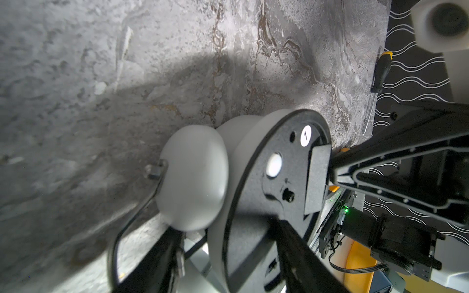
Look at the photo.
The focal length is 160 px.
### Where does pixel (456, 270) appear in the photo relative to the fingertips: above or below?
Pixel (456, 270) appears below the fingertips in the photo.

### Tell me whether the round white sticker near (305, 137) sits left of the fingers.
Nope

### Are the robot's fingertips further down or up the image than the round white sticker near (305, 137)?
The robot's fingertips are further down in the image.

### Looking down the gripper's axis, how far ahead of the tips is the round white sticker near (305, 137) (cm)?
I'd say 2.5 cm.

